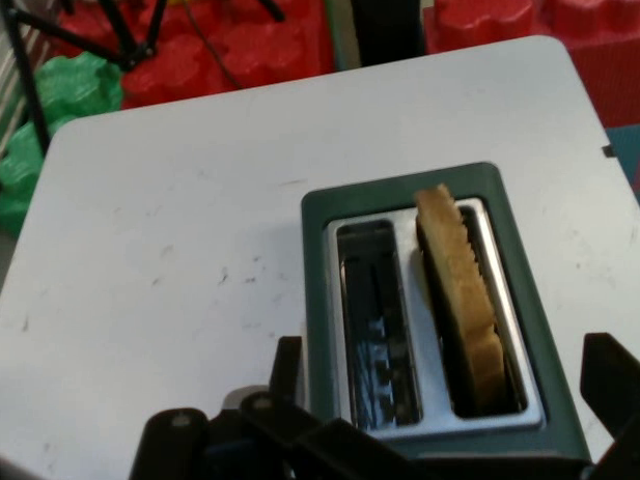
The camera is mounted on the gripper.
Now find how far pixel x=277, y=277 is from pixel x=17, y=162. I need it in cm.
51.3

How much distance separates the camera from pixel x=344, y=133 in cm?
67.1

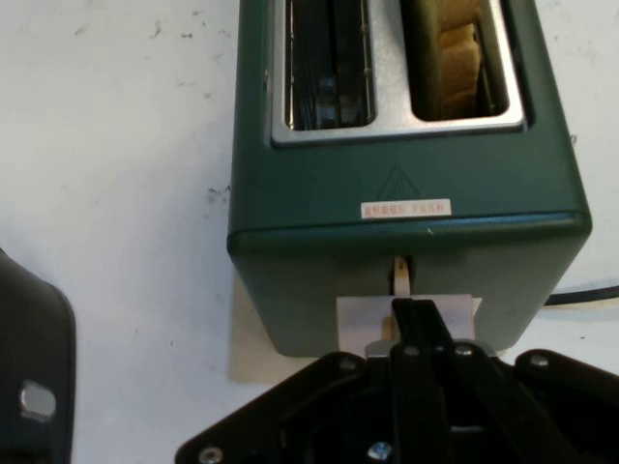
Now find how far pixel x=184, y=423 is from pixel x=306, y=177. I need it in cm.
19.5

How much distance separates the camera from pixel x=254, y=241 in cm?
20.7

